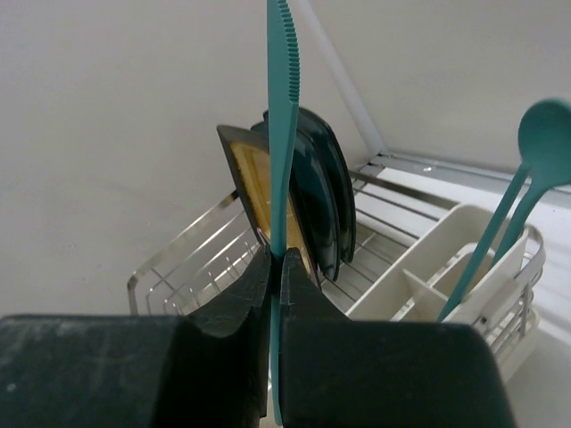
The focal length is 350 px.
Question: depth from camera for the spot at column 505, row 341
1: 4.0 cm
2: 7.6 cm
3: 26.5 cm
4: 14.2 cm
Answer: 3

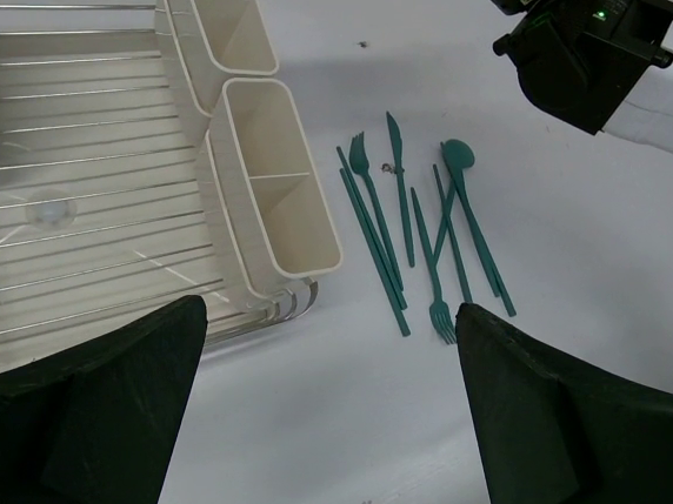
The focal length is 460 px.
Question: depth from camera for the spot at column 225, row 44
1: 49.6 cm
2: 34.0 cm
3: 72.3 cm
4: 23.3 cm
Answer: 2

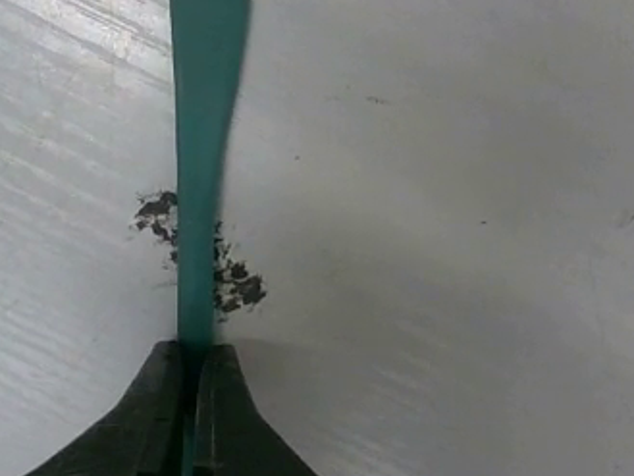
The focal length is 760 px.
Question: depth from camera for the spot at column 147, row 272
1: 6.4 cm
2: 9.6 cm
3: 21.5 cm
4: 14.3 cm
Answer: 4

